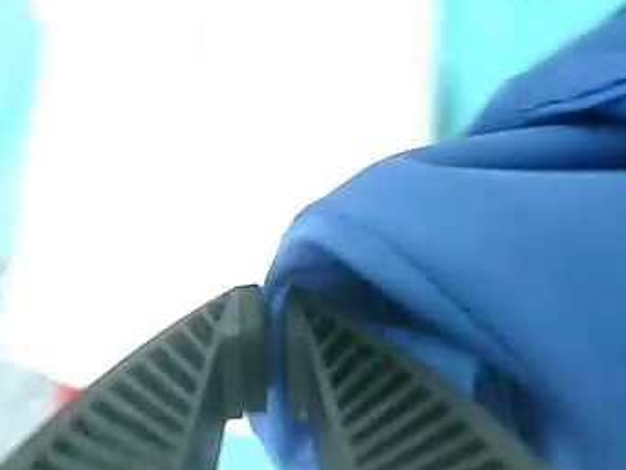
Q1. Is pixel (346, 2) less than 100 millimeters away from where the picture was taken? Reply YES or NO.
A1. NO

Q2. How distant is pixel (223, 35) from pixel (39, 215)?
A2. 101 millimeters

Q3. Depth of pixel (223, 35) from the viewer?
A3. 249 millimeters

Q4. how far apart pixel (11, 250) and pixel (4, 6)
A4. 98 millimeters

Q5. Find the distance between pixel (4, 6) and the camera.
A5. 324 millimeters

